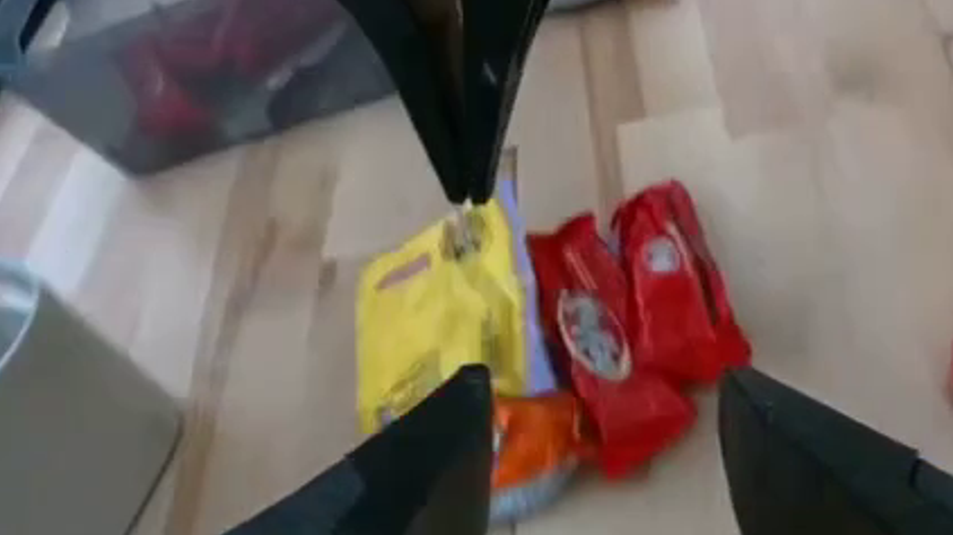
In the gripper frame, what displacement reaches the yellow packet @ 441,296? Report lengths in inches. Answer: left: 1.8, down: 1.6 and forward: 5.6
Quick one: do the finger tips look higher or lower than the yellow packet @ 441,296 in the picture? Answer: Lower
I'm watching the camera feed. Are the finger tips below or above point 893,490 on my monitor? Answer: Above
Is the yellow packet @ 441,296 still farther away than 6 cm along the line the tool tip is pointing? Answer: Yes
